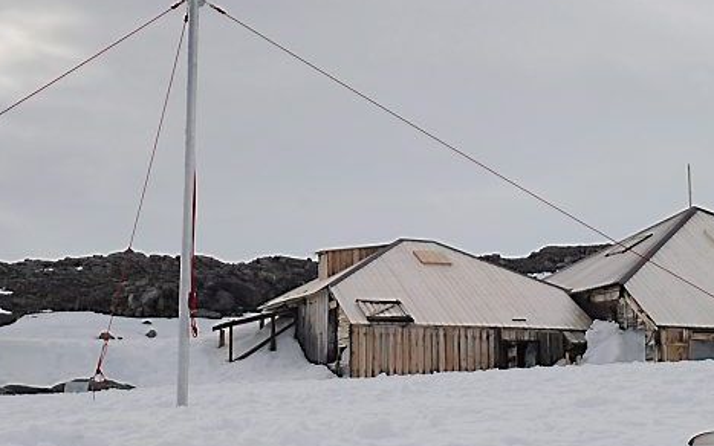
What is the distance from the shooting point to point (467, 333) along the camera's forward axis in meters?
38.1

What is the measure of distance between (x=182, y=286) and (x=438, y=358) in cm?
1838

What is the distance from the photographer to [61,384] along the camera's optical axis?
1426 inches

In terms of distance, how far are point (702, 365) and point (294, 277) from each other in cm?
4435

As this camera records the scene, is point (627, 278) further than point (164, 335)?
No

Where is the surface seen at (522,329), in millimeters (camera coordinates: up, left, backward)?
(-3396, -5301, -38410)

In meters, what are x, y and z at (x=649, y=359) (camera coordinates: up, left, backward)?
(-4.14, -8.86, -36.31)

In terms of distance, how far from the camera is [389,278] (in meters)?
39.8

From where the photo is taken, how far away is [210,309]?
182 feet

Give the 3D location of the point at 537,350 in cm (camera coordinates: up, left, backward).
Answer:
(-411, -583, -3873)

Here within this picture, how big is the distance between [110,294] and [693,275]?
3144 centimetres

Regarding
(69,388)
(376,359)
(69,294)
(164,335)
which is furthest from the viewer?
(69,294)

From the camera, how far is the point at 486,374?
82.8 feet

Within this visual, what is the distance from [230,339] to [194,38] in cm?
2242

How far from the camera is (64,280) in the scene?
7037cm

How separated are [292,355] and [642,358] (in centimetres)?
1182

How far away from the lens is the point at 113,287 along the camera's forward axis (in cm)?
6269

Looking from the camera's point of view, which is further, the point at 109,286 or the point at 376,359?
the point at 109,286

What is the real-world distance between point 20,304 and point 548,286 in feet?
86.2

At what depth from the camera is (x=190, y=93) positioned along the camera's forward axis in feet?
67.5

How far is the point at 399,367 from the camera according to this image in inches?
1447

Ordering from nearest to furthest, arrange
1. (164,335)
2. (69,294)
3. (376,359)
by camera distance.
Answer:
(376,359), (164,335), (69,294)

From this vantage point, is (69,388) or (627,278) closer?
(69,388)
